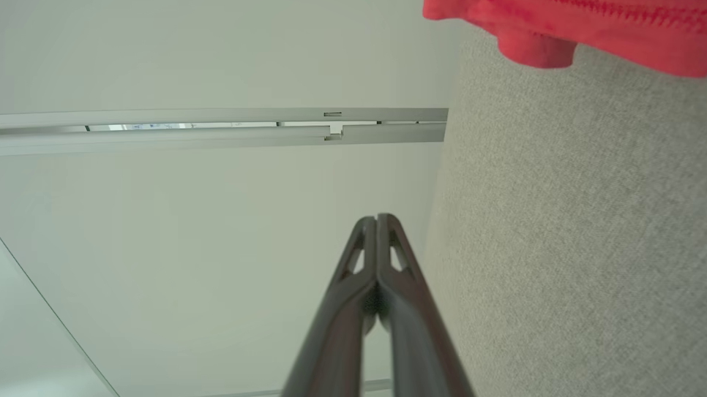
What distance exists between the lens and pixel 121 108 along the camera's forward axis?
2.231 feet

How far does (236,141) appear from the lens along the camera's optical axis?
73.1 cm

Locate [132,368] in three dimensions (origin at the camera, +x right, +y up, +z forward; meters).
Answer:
(-0.717, -0.551, 1.174)

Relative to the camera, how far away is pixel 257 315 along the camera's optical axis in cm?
105.0

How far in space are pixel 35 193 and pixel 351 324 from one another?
3.171 ft

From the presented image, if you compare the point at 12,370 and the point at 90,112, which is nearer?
the point at 90,112

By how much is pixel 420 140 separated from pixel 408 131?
0.035m

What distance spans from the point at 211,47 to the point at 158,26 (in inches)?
3.40

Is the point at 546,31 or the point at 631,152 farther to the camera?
the point at 631,152

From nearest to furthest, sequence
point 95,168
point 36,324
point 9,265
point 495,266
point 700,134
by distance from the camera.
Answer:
point 700,134, point 495,266, point 95,168, point 9,265, point 36,324

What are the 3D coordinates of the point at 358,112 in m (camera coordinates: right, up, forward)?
(0.012, 0.172, 0.727)

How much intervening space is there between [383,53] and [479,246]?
1.541ft

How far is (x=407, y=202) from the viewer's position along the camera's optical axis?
2.805ft

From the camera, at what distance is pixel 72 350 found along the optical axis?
105.0cm

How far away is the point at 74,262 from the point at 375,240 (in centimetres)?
105.8

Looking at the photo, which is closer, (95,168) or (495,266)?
(495,266)

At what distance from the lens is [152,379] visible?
121.6 cm

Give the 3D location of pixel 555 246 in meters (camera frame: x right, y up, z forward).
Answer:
(0.119, -0.028, 0.208)

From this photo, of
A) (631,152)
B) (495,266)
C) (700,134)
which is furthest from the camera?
(495,266)

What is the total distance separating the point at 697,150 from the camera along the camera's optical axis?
0.414 feet

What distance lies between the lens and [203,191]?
2.600 ft

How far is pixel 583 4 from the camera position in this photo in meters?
0.109

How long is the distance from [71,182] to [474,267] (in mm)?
824
